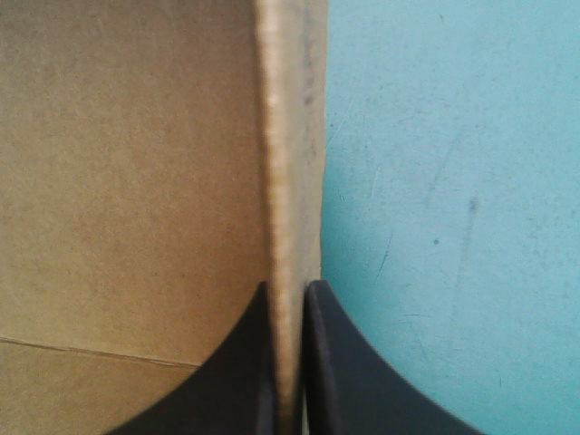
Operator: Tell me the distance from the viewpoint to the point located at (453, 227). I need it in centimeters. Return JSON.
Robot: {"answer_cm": 33}
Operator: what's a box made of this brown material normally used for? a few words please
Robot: storing or shipping things
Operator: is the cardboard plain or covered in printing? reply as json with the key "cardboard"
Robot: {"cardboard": "plain"}
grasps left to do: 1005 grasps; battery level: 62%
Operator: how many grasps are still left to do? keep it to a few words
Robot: 1005 grasps
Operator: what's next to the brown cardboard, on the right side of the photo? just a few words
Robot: a light blue surface
